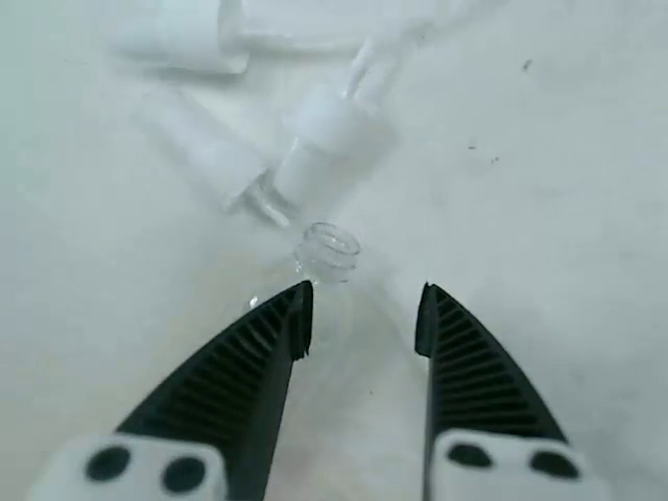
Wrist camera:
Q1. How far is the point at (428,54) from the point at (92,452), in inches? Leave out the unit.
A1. 5.5

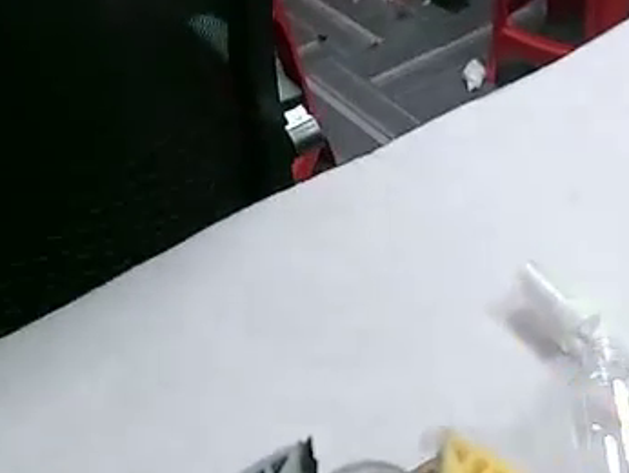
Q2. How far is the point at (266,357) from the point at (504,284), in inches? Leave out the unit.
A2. 4.9

